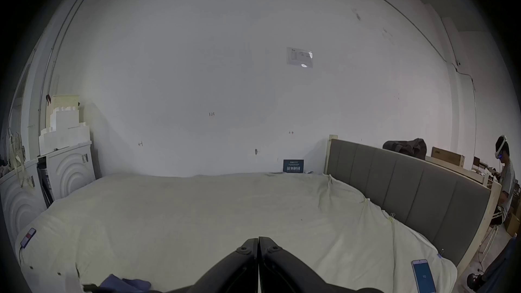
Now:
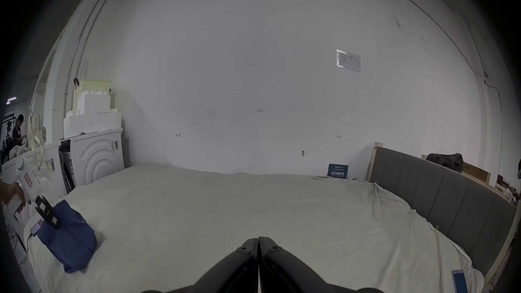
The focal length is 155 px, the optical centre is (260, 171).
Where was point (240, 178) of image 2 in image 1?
[196, 180]
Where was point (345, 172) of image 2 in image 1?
[301, 167]
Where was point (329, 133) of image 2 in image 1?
[281, 130]
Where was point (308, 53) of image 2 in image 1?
[257, 55]
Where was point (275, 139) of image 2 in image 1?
[228, 141]
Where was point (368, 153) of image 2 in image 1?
[324, 146]
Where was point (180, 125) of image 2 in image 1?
[141, 134]
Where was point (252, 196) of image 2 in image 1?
[203, 196]
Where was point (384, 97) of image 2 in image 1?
[339, 91]
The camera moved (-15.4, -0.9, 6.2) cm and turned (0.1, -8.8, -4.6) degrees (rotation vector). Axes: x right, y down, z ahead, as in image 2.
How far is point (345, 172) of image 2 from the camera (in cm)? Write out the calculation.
Same point in image 1: (301, 167)
Lens distortion: too large to triangulate
Depth by eye ≈ 114.5 cm
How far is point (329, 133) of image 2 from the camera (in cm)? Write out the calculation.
Same point in image 1: (281, 130)
Lens distortion: too large to triangulate
Depth by eye ≈ 106.9 cm
